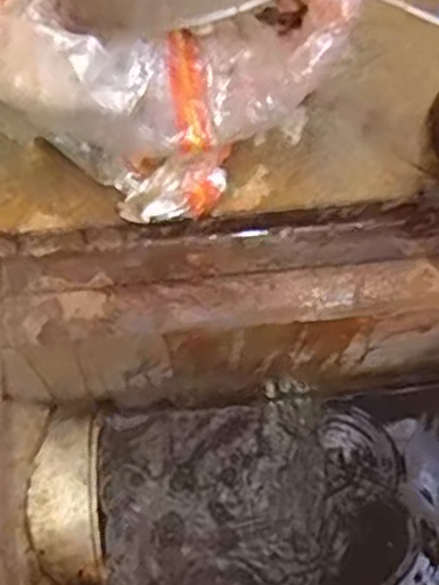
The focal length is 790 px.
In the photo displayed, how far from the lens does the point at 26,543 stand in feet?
2.481

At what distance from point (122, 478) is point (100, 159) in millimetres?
418

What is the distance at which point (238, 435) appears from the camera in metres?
0.905

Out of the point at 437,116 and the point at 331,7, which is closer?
the point at 331,7

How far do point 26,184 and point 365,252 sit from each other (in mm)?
274

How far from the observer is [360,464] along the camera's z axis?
0.907 m

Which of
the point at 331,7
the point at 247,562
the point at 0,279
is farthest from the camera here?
the point at 247,562

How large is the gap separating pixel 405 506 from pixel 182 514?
253 mm

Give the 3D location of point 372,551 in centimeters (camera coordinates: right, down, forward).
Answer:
(16.7, 28.6, 87.2)

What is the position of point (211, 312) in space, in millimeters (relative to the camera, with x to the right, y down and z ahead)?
(-7, 16, 628)

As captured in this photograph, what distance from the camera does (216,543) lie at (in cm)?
86.4

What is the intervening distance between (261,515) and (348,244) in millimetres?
374

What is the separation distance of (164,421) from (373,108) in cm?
42.9

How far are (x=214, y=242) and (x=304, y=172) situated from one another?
8.9cm

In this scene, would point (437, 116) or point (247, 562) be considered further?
point (247, 562)

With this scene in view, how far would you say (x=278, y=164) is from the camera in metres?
0.628

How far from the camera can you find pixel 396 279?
2.114 feet

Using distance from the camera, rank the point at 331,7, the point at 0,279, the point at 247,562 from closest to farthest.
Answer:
the point at 331,7
the point at 0,279
the point at 247,562

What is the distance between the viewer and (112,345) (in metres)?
0.654

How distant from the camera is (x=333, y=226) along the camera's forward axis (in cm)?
63.8

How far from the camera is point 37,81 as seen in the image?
0.498m

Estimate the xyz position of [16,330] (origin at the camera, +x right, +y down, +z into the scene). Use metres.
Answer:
(-0.158, 0.030, 0.614)
